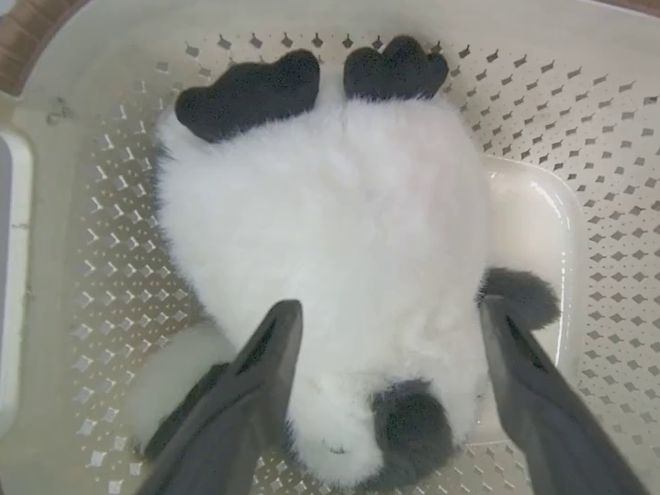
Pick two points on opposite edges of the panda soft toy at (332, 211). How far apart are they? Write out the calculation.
Actual span ~ 18.5 cm
Opposite edges: (263, 63), (448, 458)
Span in pixels = sqrt((448 - 263)**2 + (458 - 63)**2) = 436 px
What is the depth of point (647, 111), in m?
0.215
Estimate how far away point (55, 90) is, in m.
0.143
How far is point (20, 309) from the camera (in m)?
0.140
